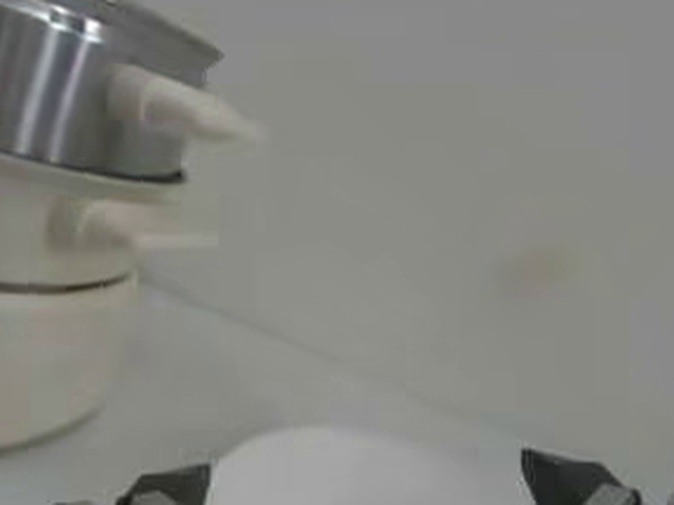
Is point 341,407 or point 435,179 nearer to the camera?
point 341,407

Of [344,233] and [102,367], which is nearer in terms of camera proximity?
[102,367]

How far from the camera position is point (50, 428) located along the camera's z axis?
1.311ft

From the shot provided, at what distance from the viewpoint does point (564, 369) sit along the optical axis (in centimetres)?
70.4

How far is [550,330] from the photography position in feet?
2.305

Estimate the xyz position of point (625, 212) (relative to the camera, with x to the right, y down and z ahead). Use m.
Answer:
(0.254, -0.035, 0.685)

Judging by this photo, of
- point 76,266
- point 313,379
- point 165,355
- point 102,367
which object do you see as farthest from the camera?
point 313,379

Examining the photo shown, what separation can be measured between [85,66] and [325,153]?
404 millimetres

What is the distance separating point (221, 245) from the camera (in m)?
0.742

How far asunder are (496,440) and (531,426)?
0.058 m

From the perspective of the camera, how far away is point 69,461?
39.8 cm

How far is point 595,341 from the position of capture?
2.290ft

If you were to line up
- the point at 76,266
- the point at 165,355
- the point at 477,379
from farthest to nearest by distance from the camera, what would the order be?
the point at 477,379
the point at 165,355
the point at 76,266

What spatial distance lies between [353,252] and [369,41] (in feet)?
0.627

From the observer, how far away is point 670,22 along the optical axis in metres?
0.666

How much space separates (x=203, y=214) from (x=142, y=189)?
375 millimetres

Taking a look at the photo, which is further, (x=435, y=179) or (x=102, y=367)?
(x=435, y=179)

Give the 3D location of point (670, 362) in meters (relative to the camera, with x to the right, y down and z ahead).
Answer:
(0.299, 0.099, 0.690)

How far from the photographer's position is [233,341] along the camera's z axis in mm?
679

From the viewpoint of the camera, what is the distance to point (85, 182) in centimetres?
33.9

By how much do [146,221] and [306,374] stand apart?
0.318 metres

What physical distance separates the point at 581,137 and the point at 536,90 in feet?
0.186

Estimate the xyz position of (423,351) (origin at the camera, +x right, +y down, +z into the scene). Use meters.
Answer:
(0.081, 0.093, 0.721)
